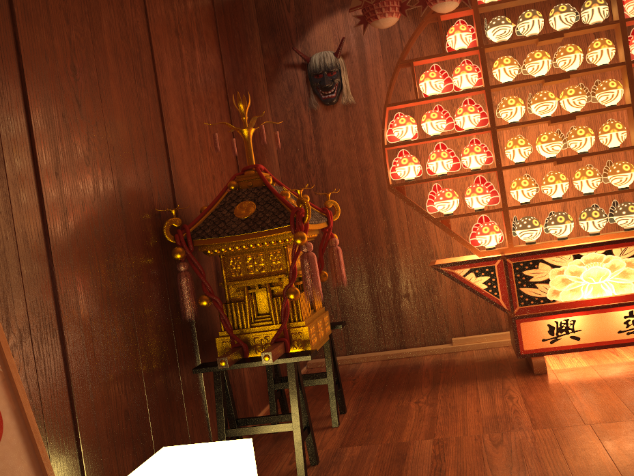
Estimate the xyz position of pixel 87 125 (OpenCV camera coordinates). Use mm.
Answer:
(-740, -365, 2013)

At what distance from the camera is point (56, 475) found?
1.66 metres

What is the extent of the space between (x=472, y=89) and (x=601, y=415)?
69.5 inches

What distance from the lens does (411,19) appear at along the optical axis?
3.87 meters

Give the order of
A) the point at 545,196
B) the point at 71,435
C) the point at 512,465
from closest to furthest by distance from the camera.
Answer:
the point at 71,435
the point at 512,465
the point at 545,196

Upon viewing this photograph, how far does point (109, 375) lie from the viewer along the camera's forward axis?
1941 millimetres

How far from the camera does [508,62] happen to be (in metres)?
3.14

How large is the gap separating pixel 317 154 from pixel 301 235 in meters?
1.90

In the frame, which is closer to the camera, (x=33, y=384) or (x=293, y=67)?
(x=33, y=384)

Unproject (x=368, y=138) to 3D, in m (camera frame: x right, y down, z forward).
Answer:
(0.34, -0.65, 3.96)

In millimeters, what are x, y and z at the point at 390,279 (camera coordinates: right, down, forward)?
(484, 276, 3973)

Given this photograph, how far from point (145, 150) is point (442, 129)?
1.65 meters

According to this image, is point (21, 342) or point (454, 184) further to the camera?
point (454, 184)

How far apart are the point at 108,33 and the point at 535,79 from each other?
6.92 ft

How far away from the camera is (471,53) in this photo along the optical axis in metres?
3.24

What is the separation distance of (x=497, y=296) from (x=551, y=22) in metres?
1.49

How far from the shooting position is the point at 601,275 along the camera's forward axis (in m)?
2.97

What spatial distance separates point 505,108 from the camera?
3157 mm

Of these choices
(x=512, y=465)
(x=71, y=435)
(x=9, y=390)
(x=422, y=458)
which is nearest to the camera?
(x=9, y=390)

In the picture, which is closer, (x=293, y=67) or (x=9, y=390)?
(x=9, y=390)

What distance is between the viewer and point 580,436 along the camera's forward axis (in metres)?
2.16

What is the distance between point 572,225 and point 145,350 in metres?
2.23

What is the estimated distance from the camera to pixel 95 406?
184 centimetres
